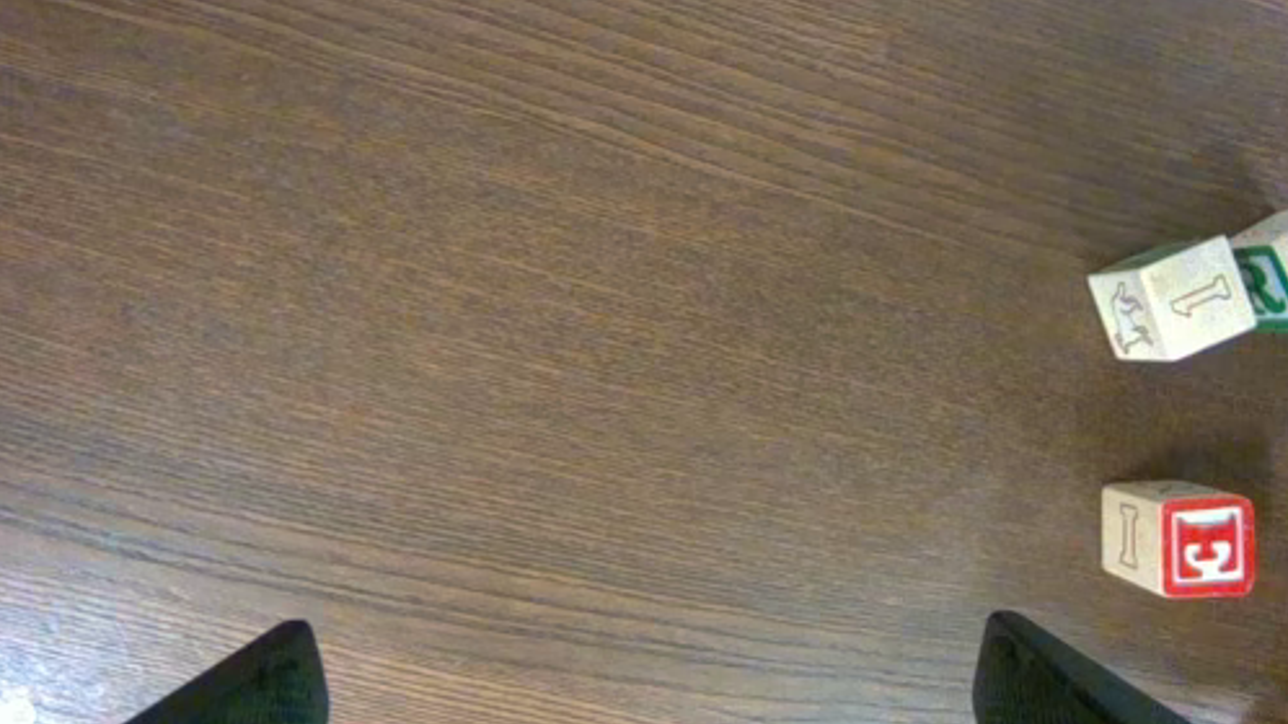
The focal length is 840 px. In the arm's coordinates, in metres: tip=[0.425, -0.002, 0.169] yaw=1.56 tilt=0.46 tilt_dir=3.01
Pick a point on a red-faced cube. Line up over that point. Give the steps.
Red-faced cube: pixel (1180, 546)
Spot straight below the gripper: (619, 472)
Error right in the image ≈ 0.171 m
Error up in the image ≈ -0.018 m
Image right, in the arm's axes = (cos(yaw), sin(yaw)) = (cos(1.56), sin(1.56)) = (0.011, 1.000)
Image up, in the arm's axes = (-sin(yaw), cos(yaw)) = (-1.000, 0.011)
Move = error right × image right + error up × image up = 0.171 × (0.011, 1.000) + (-0.018) × (-1.000, 0.011) = (0.020, 0.171) m
Goal = tip + move = (0.425, -0.002) + (0.020, 0.171) = (0.445, 0.169) m
Length of the move = √(0.020² + 0.171²) = 0.172 m
Lined up before moving (within 0.02 m)? 0.172 ≥ 0.02, so no
